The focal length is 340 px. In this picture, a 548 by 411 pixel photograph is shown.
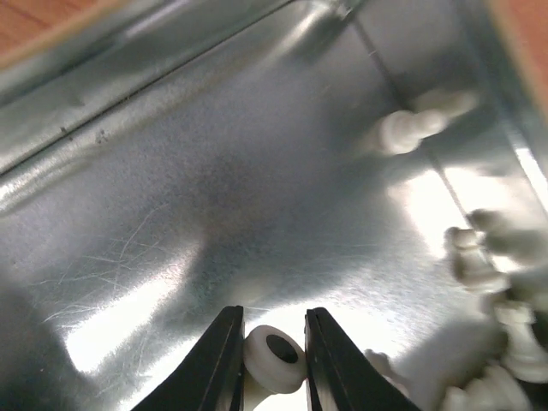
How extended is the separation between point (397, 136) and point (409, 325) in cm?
7.7

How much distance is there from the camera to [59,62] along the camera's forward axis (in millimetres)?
69

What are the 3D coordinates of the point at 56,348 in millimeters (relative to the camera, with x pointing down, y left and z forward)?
(50, 76, 117)

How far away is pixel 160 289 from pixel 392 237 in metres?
0.091

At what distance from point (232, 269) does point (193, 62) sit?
7.5 centimetres

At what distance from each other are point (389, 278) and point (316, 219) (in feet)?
0.127

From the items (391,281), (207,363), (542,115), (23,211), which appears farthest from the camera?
(391,281)

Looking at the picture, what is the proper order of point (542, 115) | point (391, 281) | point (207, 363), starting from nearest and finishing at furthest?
1. point (207, 363)
2. point (542, 115)
3. point (391, 281)

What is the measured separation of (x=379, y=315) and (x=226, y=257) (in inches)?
2.59

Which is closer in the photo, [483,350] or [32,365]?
[32,365]

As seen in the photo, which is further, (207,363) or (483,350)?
(483,350)

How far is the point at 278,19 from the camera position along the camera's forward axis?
120 mm

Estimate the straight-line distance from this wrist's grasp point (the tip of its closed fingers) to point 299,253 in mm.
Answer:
40

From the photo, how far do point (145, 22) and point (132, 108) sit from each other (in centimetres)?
4.5

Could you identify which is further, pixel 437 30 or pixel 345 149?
pixel 345 149

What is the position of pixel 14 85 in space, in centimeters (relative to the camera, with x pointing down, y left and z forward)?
(-2.4, 5.2, 6.7)

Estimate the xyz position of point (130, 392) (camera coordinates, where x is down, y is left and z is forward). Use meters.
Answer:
(0.067, 0.051, 0.119)

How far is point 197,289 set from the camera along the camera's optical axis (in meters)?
0.124

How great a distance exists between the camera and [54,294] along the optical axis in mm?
116

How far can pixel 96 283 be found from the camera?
118 millimetres

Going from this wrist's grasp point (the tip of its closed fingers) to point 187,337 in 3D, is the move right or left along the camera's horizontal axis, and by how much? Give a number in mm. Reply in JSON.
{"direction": "left", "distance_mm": 32}

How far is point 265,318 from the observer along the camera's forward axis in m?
0.128

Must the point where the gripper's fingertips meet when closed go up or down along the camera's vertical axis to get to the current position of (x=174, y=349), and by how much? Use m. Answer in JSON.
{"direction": "down", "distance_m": 0.018}

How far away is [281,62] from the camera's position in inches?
4.80

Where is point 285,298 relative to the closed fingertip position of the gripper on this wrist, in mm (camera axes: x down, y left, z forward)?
(1, -4, 34)

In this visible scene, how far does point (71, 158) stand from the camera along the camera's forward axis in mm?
110

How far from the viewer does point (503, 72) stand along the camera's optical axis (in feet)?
0.287
